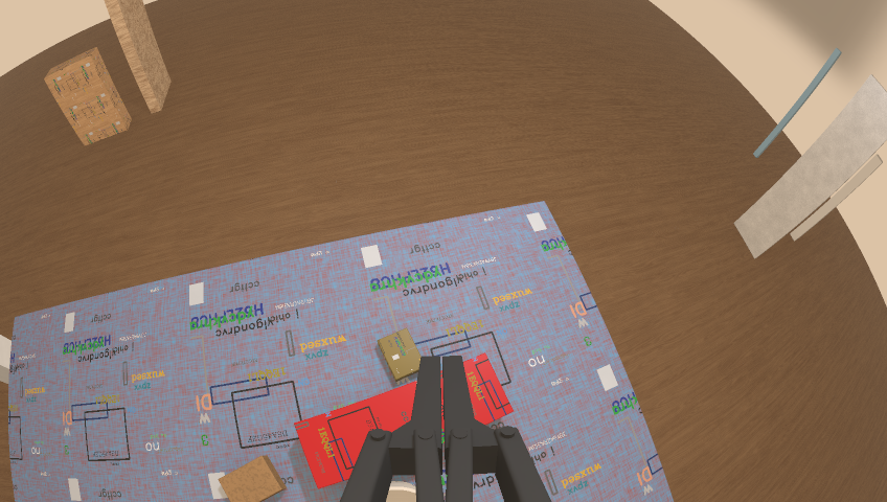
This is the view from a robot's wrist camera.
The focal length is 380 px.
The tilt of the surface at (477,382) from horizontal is 0°.
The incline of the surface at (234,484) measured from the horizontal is 0°.
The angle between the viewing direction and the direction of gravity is 31°.
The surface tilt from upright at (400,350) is 90°.
